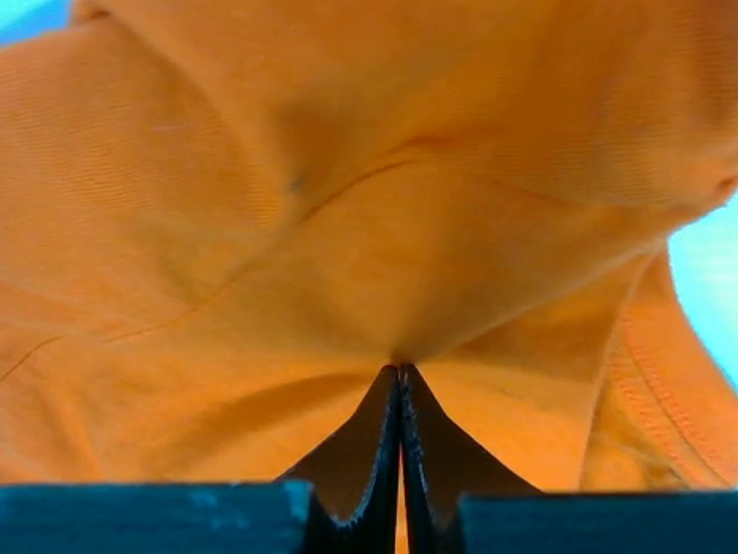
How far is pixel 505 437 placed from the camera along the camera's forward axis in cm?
16.1

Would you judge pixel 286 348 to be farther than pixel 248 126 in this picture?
Yes

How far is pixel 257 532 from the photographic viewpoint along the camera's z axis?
0.033 meters

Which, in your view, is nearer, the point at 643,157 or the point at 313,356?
the point at 643,157

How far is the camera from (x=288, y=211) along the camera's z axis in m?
0.116

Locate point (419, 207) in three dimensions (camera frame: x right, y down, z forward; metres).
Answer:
(0.010, -0.013, 0.119)

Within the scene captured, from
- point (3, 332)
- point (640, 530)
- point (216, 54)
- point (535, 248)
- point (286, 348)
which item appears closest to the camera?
point (640, 530)

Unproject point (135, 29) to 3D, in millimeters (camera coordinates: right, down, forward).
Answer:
(-35, -37, 96)

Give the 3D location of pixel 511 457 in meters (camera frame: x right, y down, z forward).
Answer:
(0.039, 0.049, 0.165)

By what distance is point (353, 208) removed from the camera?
0.121 m

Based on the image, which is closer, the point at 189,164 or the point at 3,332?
the point at 189,164

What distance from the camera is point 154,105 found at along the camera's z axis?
0.103 m

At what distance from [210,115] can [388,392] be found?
6.2cm

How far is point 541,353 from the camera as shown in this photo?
0.466 feet

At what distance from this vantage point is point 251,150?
105mm

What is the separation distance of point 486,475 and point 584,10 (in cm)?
7.0

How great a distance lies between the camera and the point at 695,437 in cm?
15.6

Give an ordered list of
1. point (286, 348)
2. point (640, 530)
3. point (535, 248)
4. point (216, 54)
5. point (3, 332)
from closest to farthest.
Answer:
point (640, 530)
point (216, 54)
point (535, 248)
point (286, 348)
point (3, 332)

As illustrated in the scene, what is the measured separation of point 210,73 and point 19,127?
0.114 ft

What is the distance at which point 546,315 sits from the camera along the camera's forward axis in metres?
0.138

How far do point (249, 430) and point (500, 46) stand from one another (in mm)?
120

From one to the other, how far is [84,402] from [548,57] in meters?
0.150

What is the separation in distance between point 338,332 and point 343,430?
0.041 meters
